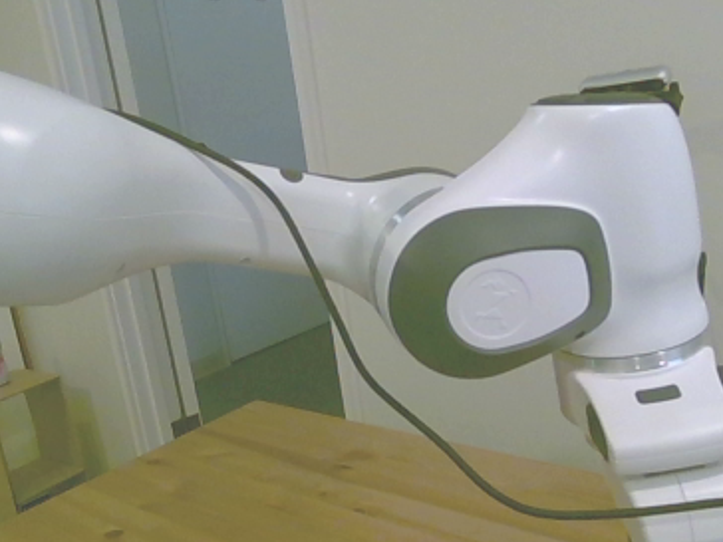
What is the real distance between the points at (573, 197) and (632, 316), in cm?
7.0
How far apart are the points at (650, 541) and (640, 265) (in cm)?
13.3
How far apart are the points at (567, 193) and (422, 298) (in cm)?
8.7
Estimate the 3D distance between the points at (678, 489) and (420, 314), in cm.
14.8
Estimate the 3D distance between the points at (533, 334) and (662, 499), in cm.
9.9
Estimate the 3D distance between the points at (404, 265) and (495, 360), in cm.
6.3
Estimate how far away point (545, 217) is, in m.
0.365
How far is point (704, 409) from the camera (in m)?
0.376
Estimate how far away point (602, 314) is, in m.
0.381
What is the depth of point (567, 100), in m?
0.382
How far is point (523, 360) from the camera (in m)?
0.383
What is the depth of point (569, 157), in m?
0.374
